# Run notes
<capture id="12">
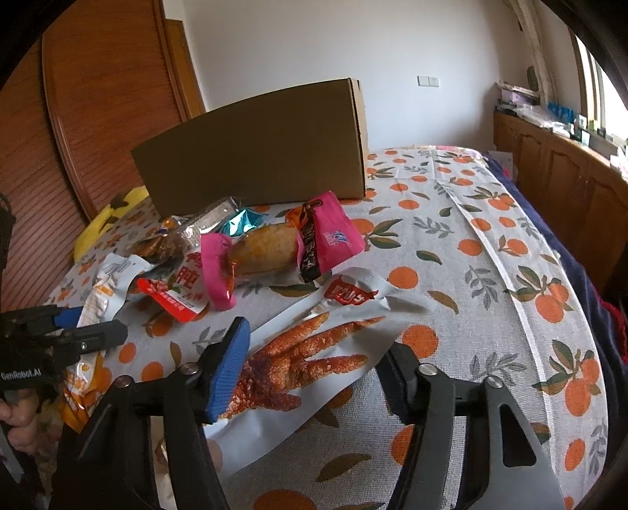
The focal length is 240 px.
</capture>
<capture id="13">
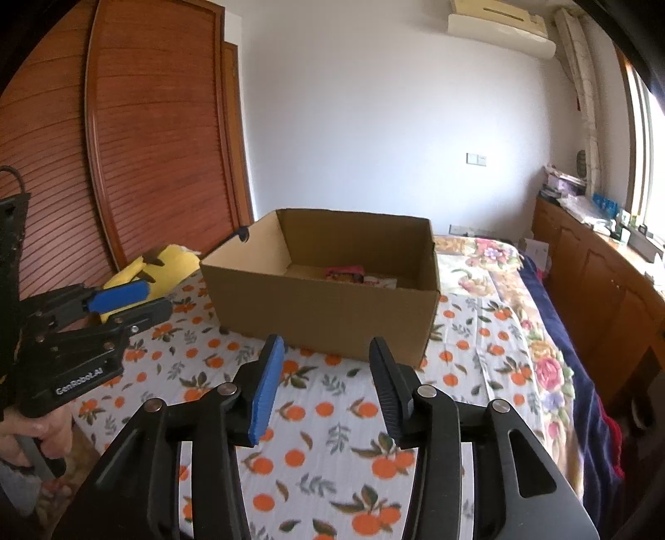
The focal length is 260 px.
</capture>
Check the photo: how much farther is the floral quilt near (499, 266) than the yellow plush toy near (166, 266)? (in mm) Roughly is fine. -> 346
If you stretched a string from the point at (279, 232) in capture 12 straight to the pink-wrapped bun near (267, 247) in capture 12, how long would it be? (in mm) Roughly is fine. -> 14
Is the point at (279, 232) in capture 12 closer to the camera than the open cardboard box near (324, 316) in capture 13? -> yes
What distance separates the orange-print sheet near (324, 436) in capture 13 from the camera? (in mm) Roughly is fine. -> 233
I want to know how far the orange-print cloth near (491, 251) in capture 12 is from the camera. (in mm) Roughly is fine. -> 147
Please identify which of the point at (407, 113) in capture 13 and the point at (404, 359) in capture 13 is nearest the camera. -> point at (404, 359) in capture 13
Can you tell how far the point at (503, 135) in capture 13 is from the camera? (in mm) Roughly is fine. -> 1374
